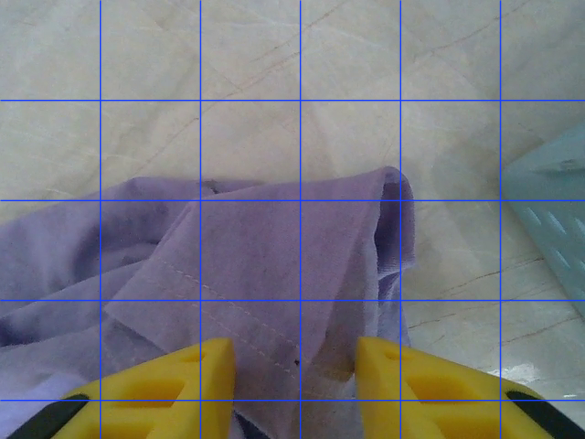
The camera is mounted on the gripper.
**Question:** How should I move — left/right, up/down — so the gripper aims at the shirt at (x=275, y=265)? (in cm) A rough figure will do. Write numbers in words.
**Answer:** left one centimetre / up one centimetre

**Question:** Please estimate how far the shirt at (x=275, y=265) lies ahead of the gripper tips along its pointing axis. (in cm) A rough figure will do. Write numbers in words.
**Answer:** three centimetres

